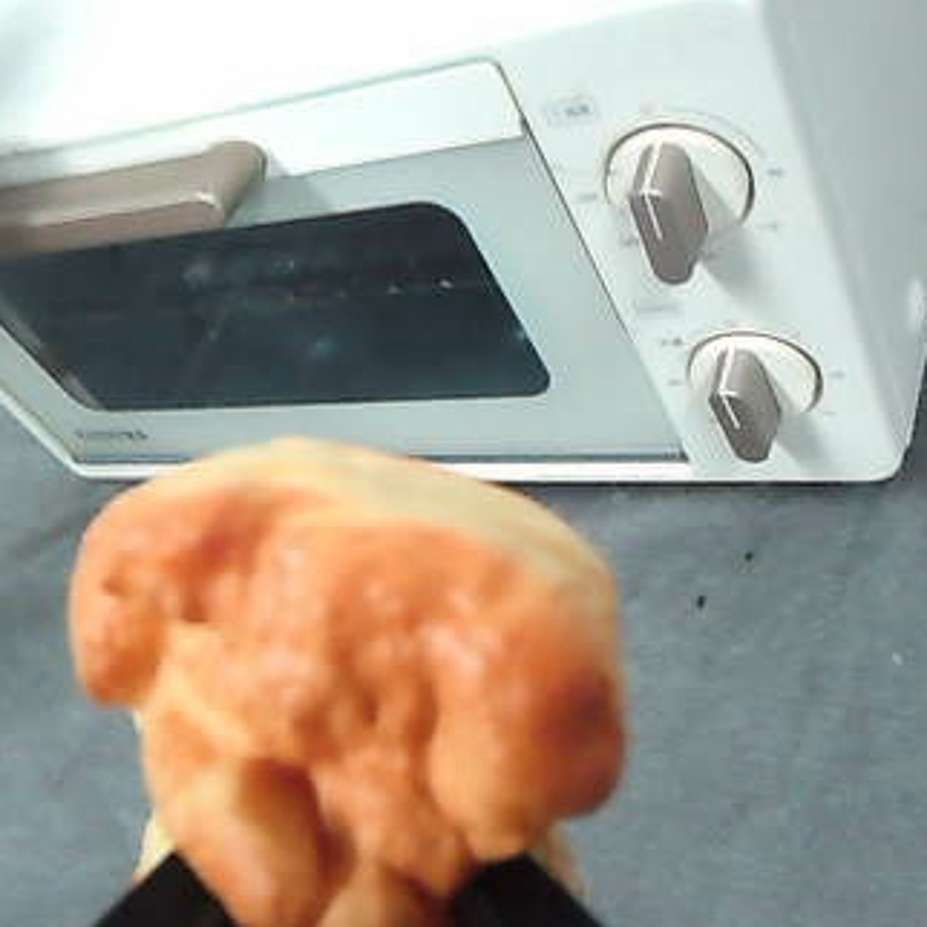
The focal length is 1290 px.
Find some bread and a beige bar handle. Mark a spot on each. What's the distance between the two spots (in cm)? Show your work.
Bread: at (358, 643), depth ≈ 9.3 cm
Beige bar handle: at (179, 194), depth ≈ 36.6 cm
Offset in the image plane ≈ 11.2 cm
Depth offset = 36.6 − 9.3 = 27.3 cm
Distance = √(offset in the image plane² + depth offset²) = √(11.2² + 27.3²) = 29.5 cm
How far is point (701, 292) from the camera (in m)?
0.35
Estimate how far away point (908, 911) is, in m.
0.34
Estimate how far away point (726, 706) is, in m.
0.41
